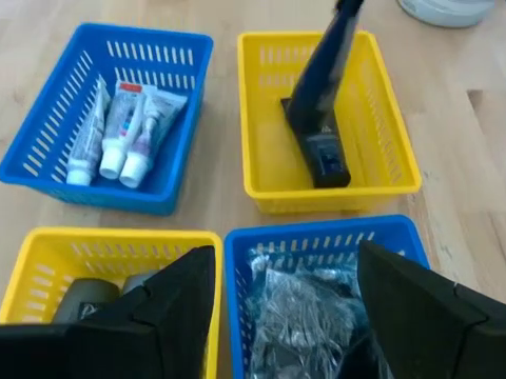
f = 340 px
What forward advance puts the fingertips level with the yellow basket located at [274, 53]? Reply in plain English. The approach depth from the fingertips to the yellow basket located at [274, 53] is about 0.214 m.
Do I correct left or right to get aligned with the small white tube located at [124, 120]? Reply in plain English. With respect to the fingers, the small white tube located at [124, 120] is located on the left.
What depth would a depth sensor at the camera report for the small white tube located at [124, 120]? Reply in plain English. From the viewpoint of this photo, the small white tube located at [124, 120] is 0.280 m away.
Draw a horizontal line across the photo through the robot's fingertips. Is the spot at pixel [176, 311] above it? No.
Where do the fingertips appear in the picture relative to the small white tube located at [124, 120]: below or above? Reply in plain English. In the picture, the fingertips are below the small white tube located at [124, 120].
